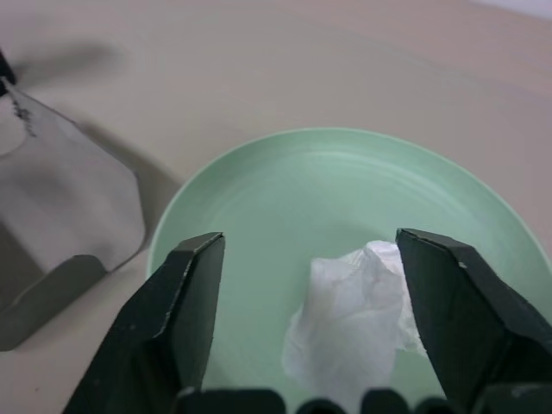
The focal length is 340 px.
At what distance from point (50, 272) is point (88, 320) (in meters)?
0.030

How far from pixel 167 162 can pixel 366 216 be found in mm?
139

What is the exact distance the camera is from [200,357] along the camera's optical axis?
0.249 feet

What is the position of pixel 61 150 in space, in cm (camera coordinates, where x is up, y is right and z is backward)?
(3.9, -14.5, -23.3)

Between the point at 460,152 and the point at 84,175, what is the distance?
10.88 inches

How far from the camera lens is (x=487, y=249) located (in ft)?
0.642

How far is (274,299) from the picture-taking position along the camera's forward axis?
6.64 inches

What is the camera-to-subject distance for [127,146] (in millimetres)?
246

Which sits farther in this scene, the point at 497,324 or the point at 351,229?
the point at 351,229

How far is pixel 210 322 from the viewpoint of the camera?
8.4cm

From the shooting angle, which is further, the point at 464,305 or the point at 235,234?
the point at 235,234

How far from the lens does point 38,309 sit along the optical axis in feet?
0.509

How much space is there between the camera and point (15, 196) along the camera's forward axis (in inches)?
8.30

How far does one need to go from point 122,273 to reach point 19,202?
0.090 m

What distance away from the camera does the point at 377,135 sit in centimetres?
22.4

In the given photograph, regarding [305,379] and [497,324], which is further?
[305,379]

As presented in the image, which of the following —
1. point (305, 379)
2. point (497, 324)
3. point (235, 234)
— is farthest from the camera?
point (235, 234)

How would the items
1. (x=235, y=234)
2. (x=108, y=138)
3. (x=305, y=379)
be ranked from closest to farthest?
(x=305, y=379)
(x=235, y=234)
(x=108, y=138)

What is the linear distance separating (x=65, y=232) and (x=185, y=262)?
15.6 centimetres

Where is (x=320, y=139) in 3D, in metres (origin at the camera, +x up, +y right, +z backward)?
(0.045, 0.032, -0.226)

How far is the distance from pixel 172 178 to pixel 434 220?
172 mm

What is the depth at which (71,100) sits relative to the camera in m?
0.283

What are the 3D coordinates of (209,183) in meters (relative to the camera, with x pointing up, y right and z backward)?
(0.013, -0.036, -0.194)
